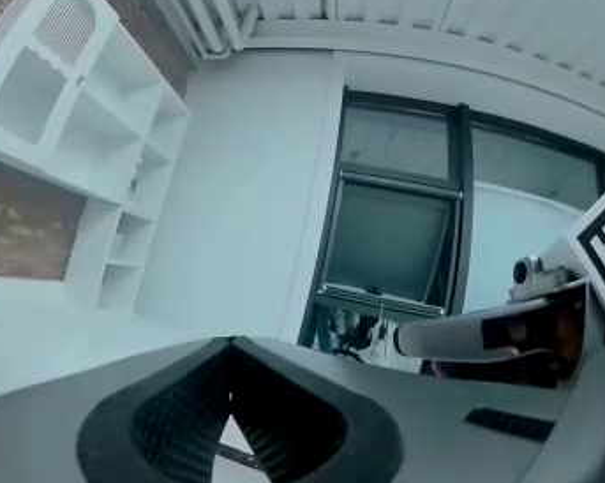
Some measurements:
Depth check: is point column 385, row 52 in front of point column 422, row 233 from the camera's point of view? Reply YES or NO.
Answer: YES.
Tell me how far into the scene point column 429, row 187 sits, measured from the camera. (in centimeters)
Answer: 178
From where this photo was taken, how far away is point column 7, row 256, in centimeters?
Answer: 64
